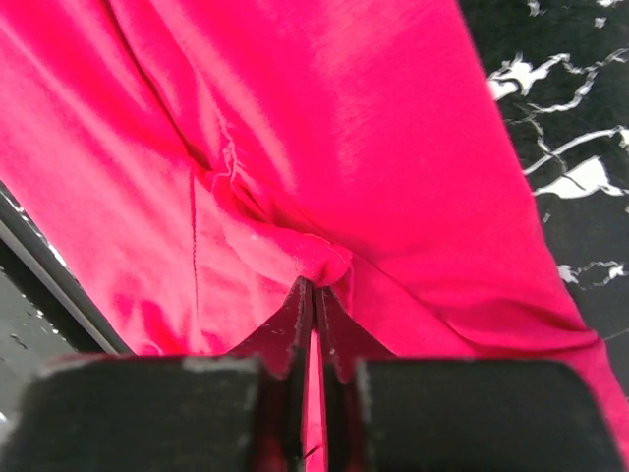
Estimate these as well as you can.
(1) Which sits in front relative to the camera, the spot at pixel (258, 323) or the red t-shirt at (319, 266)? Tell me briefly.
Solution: That would be the red t-shirt at (319, 266).
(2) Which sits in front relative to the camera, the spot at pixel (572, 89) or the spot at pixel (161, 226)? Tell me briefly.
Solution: That would be the spot at pixel (572, 89).
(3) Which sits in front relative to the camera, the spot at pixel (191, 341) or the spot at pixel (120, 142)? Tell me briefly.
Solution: That would be the spot at pixel (120, 142).
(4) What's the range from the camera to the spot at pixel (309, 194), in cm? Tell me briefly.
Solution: About 15.4cm from the camera.
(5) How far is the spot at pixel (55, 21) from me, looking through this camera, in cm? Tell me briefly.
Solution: It's about 14.6cm away.
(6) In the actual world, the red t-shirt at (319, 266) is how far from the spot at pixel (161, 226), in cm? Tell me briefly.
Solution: About 8.4cm apart.
